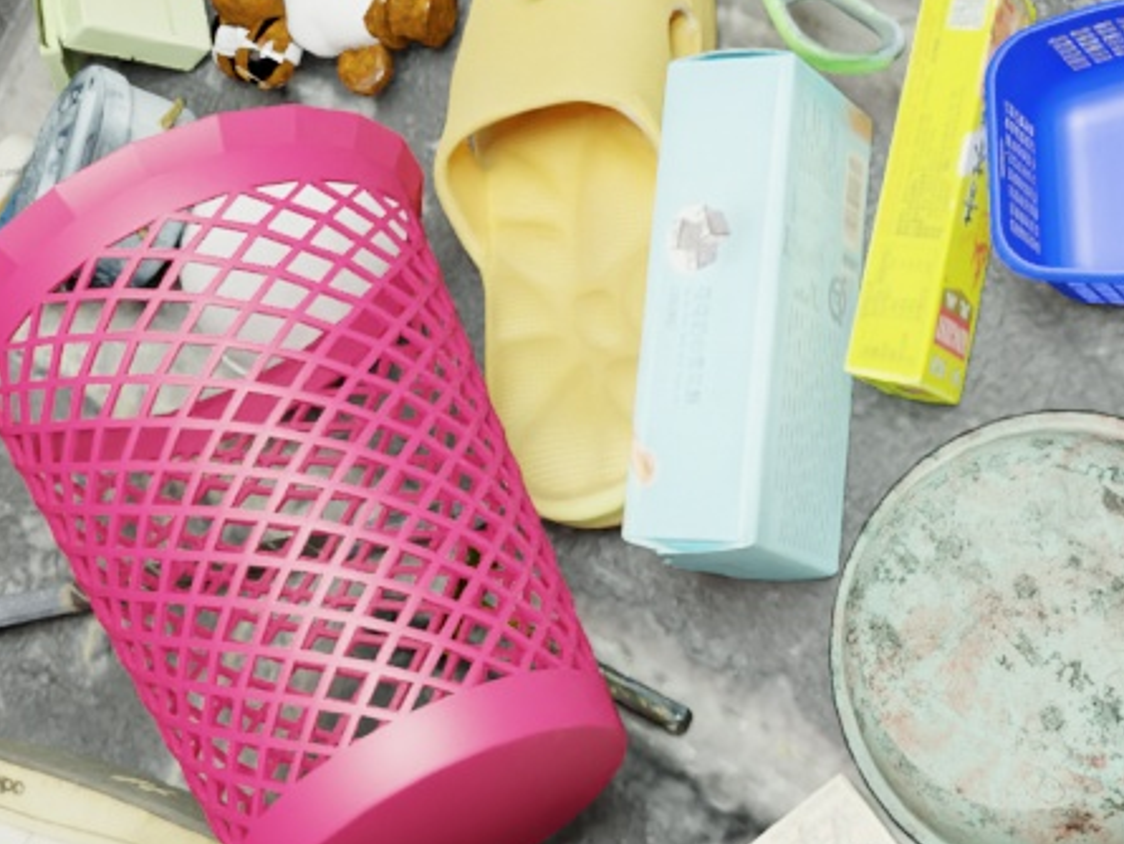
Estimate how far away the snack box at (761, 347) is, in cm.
80.2
